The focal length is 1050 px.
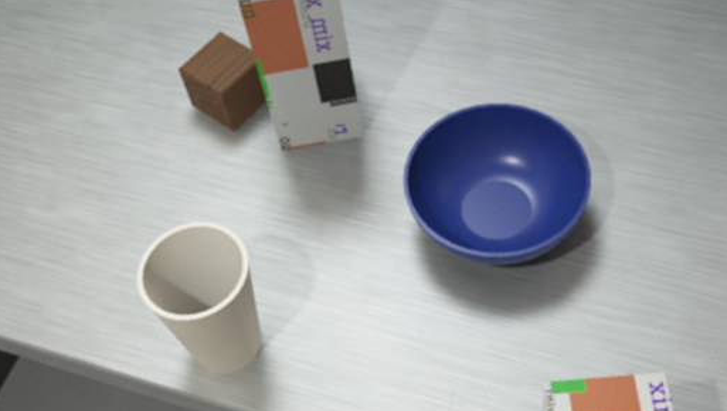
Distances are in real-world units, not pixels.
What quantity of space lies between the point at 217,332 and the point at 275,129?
0.203m

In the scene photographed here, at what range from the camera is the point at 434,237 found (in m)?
0.735

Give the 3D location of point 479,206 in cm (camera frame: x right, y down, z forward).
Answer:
(8.8, 0.1, 79.7)

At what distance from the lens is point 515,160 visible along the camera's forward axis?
810mm

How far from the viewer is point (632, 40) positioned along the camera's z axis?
0.876 m

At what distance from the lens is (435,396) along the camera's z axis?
2.366 ft

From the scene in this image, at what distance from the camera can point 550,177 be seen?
0.794m

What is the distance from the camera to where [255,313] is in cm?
72.3

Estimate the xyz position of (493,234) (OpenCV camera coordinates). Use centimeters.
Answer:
(9.7, 2.2, 78.2)

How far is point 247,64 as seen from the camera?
33.15 inches

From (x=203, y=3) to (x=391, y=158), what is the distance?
0.833ft

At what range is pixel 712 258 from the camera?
75.5cm

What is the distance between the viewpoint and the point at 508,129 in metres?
0.805

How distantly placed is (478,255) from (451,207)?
0.082 m

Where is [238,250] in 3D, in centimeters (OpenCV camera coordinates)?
(-8.1, 2.9, 69.0)
